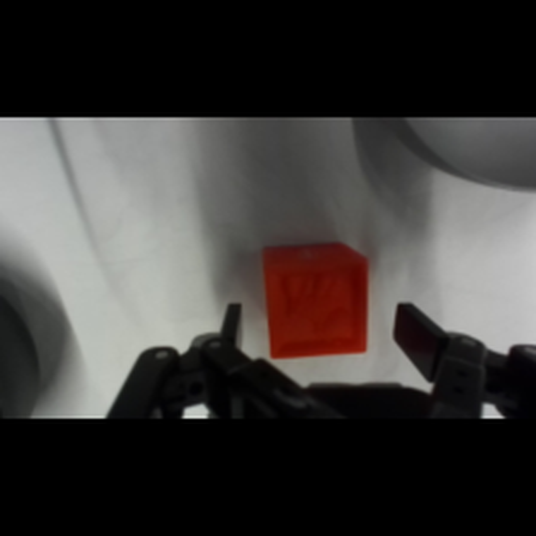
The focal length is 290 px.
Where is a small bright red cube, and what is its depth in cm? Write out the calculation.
Position in the image: (317, 297)
Edge pixels: (268, 303), (366, 298)
Span in pixels = √((366 − 268)² + (303 − 298)²) = 98 px
Physical span ≈ 5.2 cm
Distance = focal length × physical span / span in pixels = 290 × 5.2 / 98 = 15.4 cm
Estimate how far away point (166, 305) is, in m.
0.208
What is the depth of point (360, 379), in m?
0.220
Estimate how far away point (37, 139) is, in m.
0.184
